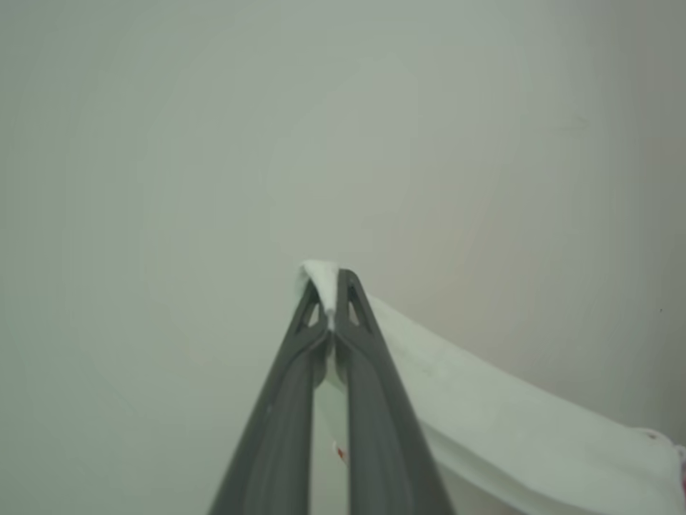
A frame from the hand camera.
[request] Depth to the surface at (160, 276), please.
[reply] That's 31.9 cm.
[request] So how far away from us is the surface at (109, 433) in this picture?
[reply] Its depth is about 29.3 cm.
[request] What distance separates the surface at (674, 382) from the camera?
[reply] It's roughly 55.8 cm from the lens.
